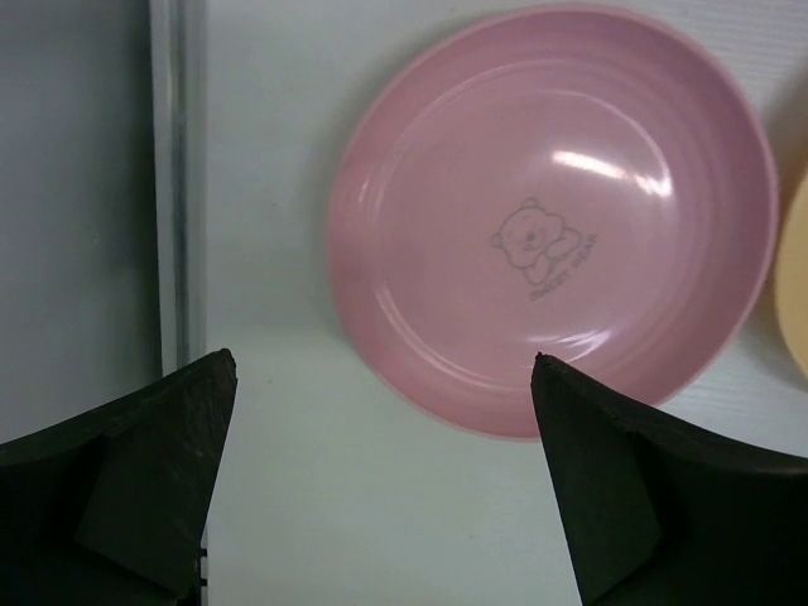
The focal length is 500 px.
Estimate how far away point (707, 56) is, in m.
0.192
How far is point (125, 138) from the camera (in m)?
0.288
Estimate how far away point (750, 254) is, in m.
0.221
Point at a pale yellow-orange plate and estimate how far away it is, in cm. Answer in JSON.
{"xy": [787, 312], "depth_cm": 23.4}
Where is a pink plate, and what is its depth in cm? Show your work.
Position in the image: (557, 190)
Opposite edges: (332, 279), (771, 156)
Apparent span = √((771 − 332)² + (279 − 156)²) = 456 px
Physical span ≈ 19.5 cm
Distance = focal length × physical span / apparent span = 500 × 19.5 / 456 = 21.4 cm
